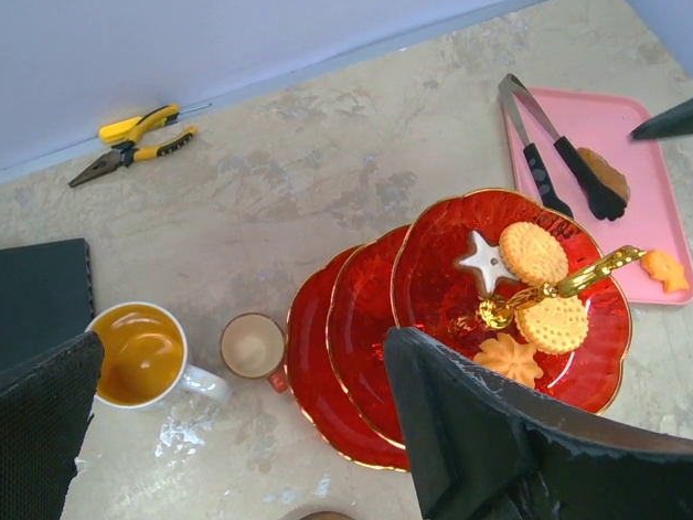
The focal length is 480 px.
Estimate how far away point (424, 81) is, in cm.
66.1
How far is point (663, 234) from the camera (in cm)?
62.0
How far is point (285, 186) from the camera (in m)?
0.585
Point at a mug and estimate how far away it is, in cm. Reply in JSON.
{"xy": [147, 368], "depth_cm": 45.2}
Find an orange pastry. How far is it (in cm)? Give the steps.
Location: (663, 268)
Opposite edges: (648, 252), (685, 290)
Apparent size = √((685 - 648)² + (290 - 252)²) = 53 px
Actual size ≈ 6.4 cm
Depth = focal length × actual size / apparent size = 480 × 6.4 / 53 = 58.0 cm
